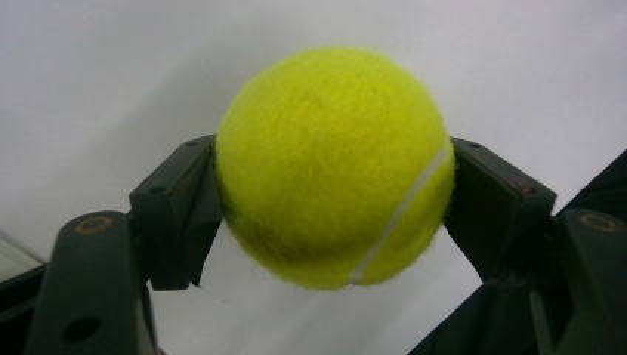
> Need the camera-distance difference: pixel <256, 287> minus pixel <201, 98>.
How much farther pixel <256, 287> is than pixel <201, 98> from the camera: 26 mm.
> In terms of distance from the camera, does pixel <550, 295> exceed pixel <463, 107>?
no
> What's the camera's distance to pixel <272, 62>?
From the lens, pixel <272, 62> is about 147 mm away.
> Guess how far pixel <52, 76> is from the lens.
Along the camera's viewing axis, pixel <52, 76> is 129 mm out.
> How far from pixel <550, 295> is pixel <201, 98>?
In the real scene, pixel <201, 98> and pixel <550, 295> are separated by 139 mm, point to point.
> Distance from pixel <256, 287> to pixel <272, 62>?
As the crow flies, pixel <272, 62> to pixel <256, 287> is 114 mm.
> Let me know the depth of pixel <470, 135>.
The z-distance from the camera to pixel <470, 135> is 179 mm.
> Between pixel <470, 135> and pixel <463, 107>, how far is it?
The direct distance between pixel <463, 107> and pixel <470, 135> works out to 17 mm.
